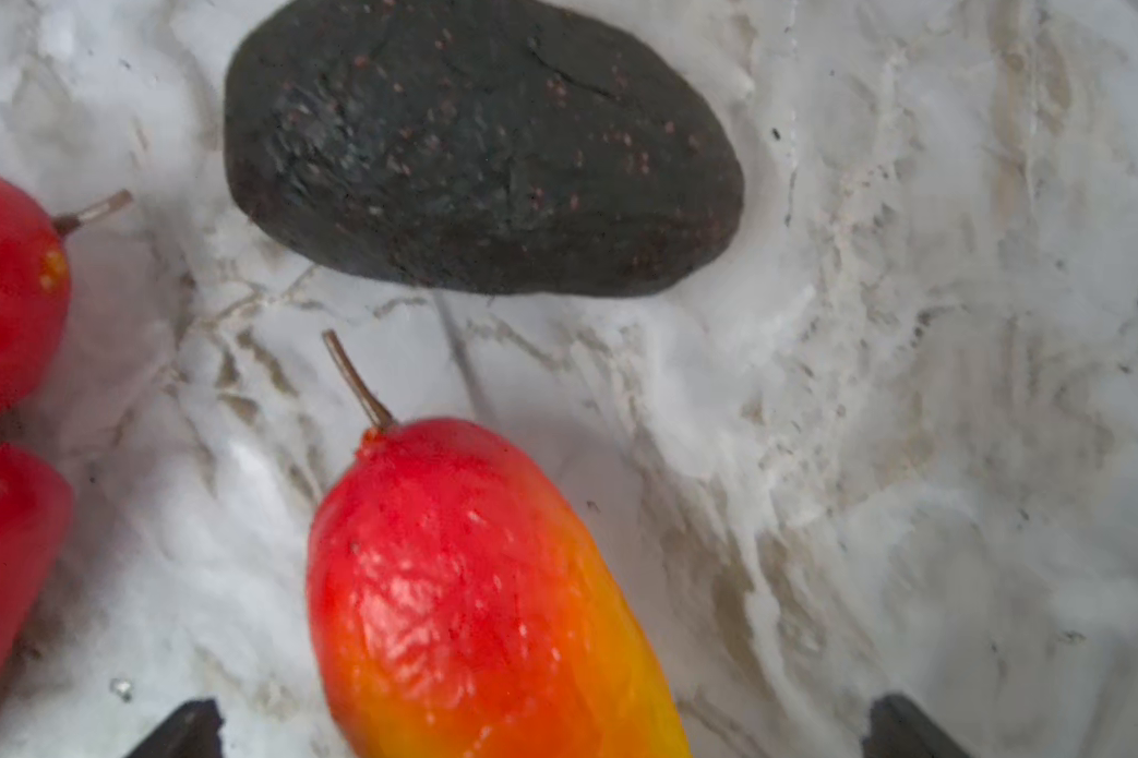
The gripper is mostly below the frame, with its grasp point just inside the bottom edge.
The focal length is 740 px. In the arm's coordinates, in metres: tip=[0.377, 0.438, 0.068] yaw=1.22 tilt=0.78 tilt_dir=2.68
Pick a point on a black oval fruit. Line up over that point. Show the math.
Black oval fruit: pixel (464, 141)
Going straight down, the gripper lands at: (538, 733)
Gap right in the image ≈ -0.011 m
Gap up in the image ≈ 0.077 m
Image right, in the arm's axes = (cos(yaw), sin(yaw)) = (cos(1.22), sin(1.22)) = (0.344, 0.939)
Image up, in the arm's axes = (-sin(yaw), cos(yaw)) = (-0.939, 0.344)
Move = gap right * image right + gap up * image up = -0.011 * (0.344, 0.939) + 0.077 * (-0.939, 0.344) = (-0.076, 0.016) m
Goal = tip + move = (0.377, 0.438) + (-0.076, 0.016) = (0.301, 0.454) m
Length of the move = sqrt((-0.076)^2 + 0.016^2) = 0.078 m
Already lined up (within 0.02 m)? 0.078 >= 0.02, so no
